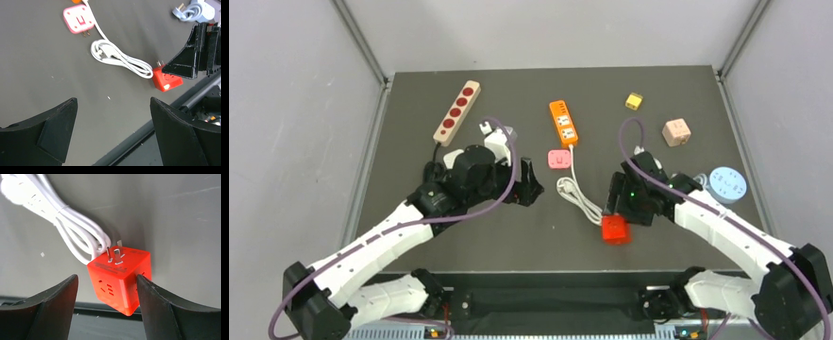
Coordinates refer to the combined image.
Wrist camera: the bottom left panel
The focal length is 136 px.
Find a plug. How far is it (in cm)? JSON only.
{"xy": [119, 281], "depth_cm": 13.7}
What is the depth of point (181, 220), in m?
0.164
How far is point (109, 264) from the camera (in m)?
0.159
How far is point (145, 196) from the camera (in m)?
0.163
